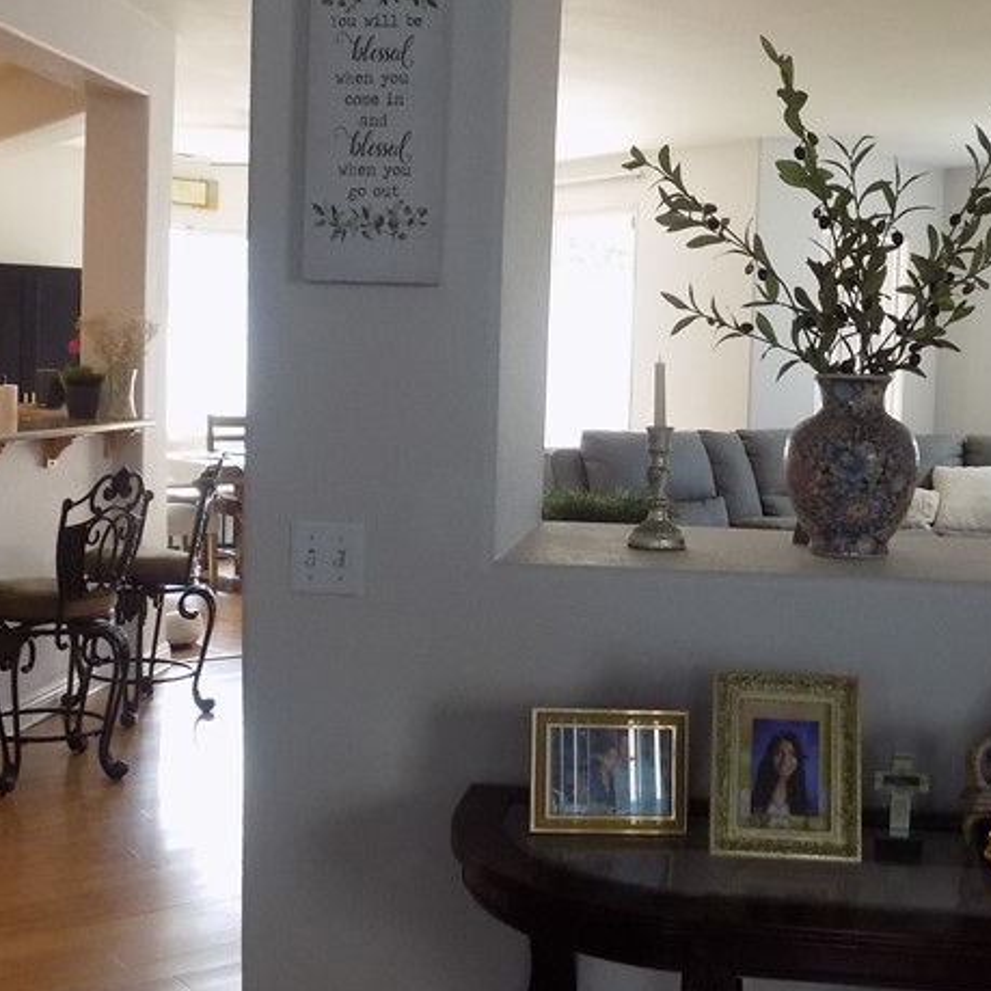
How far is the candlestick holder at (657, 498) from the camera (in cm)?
245.5
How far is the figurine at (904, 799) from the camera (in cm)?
192.5
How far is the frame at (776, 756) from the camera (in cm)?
194.6
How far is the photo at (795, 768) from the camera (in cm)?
194.6
